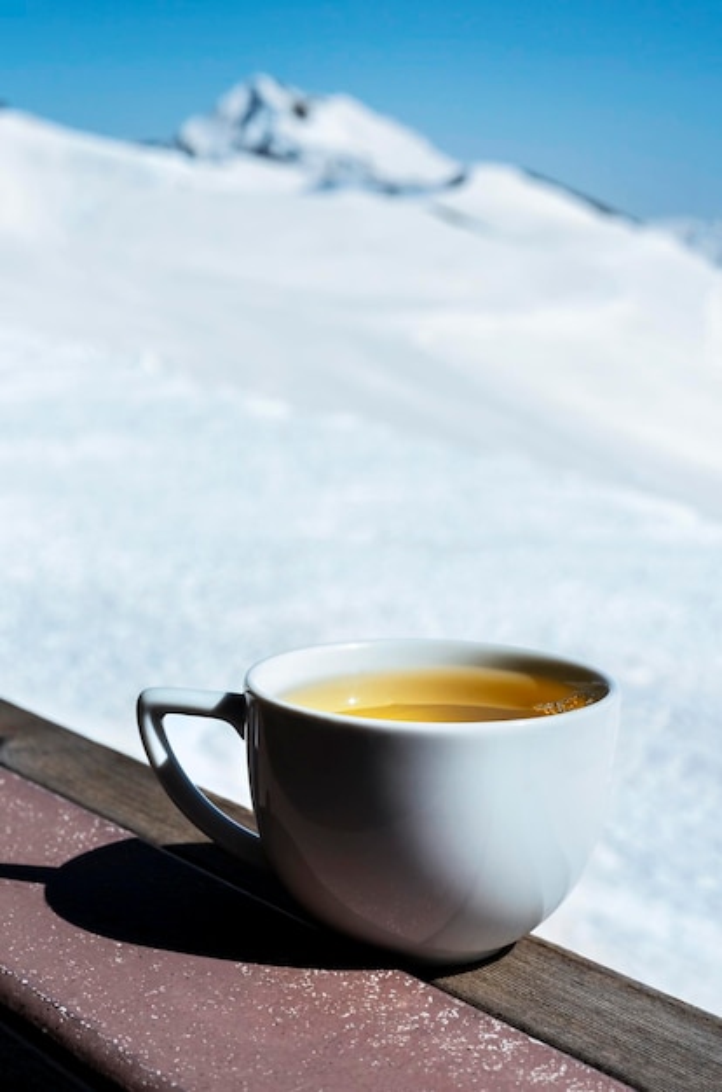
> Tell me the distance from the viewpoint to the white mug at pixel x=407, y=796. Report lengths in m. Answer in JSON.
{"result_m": 0.469}
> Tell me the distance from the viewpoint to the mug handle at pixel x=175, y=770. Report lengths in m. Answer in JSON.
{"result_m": 0.519}
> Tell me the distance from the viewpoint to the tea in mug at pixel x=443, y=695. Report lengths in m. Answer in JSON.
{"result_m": 0.527}
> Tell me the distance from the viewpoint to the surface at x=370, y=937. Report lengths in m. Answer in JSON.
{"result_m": 0.496}
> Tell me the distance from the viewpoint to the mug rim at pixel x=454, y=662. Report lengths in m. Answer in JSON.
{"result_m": 0.533}
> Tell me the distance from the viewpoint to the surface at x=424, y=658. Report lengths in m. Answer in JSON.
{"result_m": 0.533}
